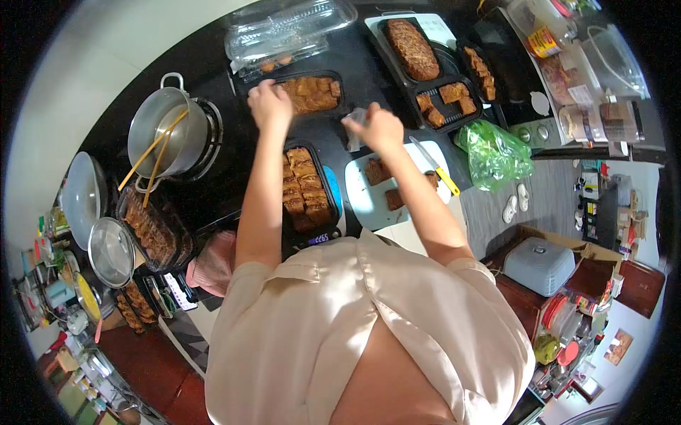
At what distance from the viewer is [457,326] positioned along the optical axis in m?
0.181

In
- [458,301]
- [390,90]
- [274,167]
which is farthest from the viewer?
[390,90]

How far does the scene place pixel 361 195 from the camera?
539 mm

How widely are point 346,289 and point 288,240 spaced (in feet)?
1.116

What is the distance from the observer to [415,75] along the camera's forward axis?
416 mm

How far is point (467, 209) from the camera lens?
4.687 feet

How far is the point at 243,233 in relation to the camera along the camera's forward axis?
0.343 m

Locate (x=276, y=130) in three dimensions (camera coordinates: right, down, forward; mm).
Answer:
(-111, -155, 355)

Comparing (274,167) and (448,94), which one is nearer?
(274,167)

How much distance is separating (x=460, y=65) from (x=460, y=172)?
13.07 inches

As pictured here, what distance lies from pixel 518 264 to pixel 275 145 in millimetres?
1520

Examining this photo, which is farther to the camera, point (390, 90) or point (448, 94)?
point (390, 90)

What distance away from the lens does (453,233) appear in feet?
1.129

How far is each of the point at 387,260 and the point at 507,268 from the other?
141.4 cm

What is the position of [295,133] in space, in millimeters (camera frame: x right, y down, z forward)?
(-105, -199, 487)

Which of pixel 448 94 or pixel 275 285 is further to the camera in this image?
pixel 448 94

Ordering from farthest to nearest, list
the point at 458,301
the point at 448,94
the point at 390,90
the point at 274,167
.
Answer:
the point at 390,90, the point at 448,94, the point at 274,167, the point at 458,301

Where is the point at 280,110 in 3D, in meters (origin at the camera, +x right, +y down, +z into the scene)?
(-0.107, -0.194, 0.355)

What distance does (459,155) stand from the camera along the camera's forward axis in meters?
0.560

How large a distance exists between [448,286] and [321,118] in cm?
45.0

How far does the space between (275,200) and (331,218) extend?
0.528 feet

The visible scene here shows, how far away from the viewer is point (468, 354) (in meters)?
0.151

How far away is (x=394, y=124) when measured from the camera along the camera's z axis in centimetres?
39.1
